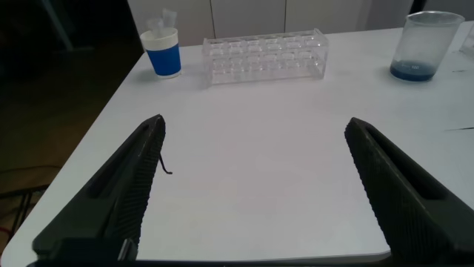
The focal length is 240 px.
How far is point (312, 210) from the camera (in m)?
0.264
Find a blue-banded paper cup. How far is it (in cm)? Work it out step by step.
Location: (161, 47)
Endpoints: (159, 38), (167, 78)
Span in the image = √((167 − 159)² + (78 − 38)²) = 41 px
Actual span ≈ 8.5 cm
Depth = focal length × actual span / span in the image = 240 × 8.5 / 41 = 49.8 cm
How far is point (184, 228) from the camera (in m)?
0.261
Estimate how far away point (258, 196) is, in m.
0.283
